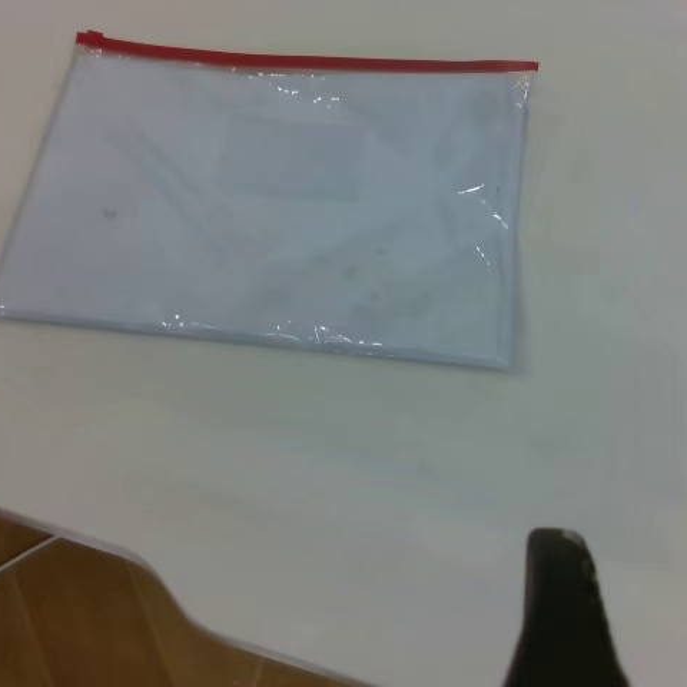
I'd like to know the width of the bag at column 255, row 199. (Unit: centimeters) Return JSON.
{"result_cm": 31.2}
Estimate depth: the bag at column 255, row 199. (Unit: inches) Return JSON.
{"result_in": 22.2}
